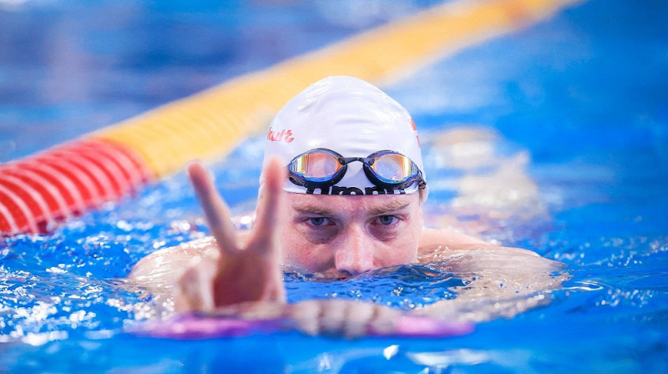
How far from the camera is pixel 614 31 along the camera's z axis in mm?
21734

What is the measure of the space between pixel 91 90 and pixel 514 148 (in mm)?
5547

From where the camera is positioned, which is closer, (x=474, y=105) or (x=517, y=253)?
(x=517, y=253)

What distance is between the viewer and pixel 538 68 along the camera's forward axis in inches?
714

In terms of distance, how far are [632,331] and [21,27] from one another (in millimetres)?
18907

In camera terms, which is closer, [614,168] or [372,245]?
[372,245]

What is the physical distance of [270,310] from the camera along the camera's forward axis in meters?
3.74

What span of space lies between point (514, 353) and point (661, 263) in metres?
1.96

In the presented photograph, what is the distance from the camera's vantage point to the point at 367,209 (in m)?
5.00

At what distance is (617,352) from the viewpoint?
4293 millimetres

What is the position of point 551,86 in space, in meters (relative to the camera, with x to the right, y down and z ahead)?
(2.30, -1.06, 16.37)

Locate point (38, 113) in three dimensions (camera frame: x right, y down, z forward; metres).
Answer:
(-2.67, -0.66, 13.99)

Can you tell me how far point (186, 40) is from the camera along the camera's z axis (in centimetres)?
2189

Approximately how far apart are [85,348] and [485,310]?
1204 mm

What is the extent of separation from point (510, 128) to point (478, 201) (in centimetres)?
423

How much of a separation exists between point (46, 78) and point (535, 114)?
573 centimetres

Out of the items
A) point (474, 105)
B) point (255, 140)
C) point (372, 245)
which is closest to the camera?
point (372, 245)

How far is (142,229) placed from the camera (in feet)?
25.1

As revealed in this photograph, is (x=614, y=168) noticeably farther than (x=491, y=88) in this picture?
No

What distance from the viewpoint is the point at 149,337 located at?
13.4 ft

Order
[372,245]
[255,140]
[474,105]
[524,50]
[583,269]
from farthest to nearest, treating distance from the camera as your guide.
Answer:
[524,50] → [474,105] → [255,140] → [583,269] → [372,245]

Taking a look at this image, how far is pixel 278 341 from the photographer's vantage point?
13.3 feet

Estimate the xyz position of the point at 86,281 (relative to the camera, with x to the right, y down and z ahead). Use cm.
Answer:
(-84, 32, 525)
